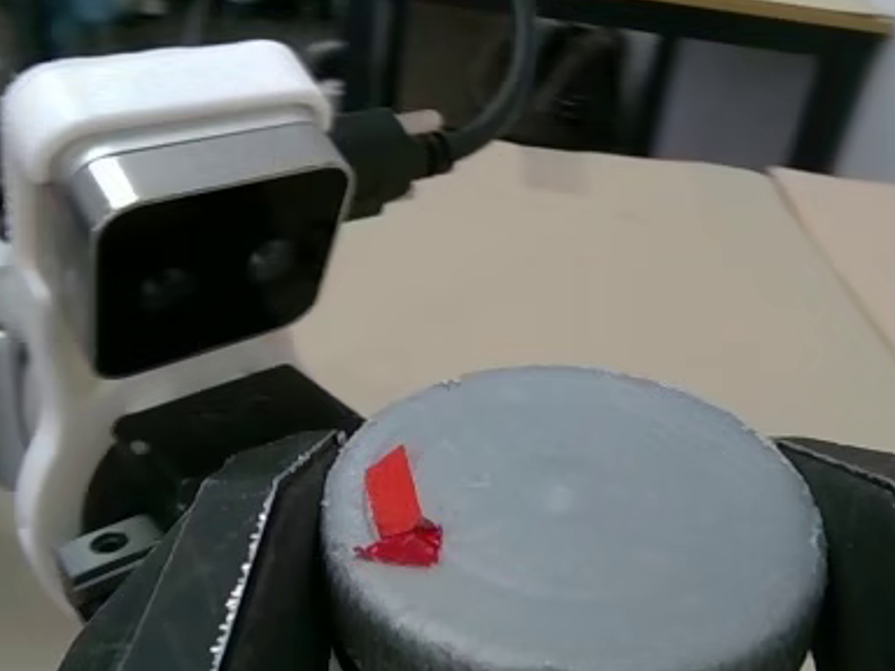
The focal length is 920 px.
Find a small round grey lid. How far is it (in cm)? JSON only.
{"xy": [616, 606], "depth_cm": 7.6}
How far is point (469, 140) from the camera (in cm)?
17.4
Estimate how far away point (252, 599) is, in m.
0.07
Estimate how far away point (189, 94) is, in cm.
12.6
